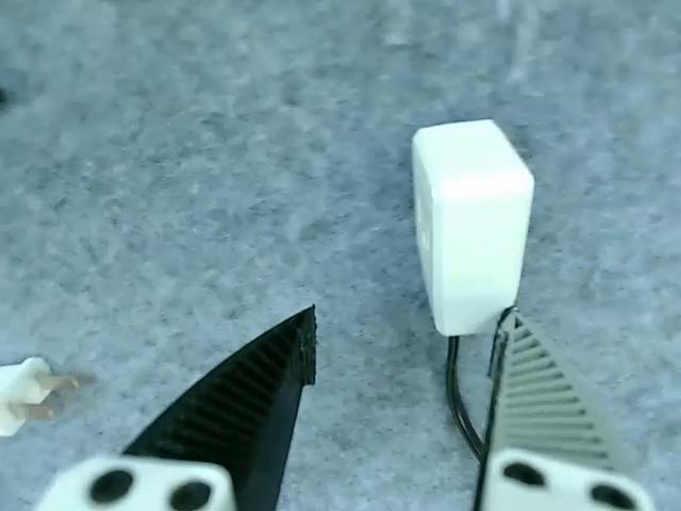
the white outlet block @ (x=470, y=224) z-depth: 10.7 cm.
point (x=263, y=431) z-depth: 8.9 cm.
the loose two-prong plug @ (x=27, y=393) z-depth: 15.9 cm.
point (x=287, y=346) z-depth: 11.1 cm.
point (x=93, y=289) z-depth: 14.7 cm.
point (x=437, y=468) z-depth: 19.4 cm.
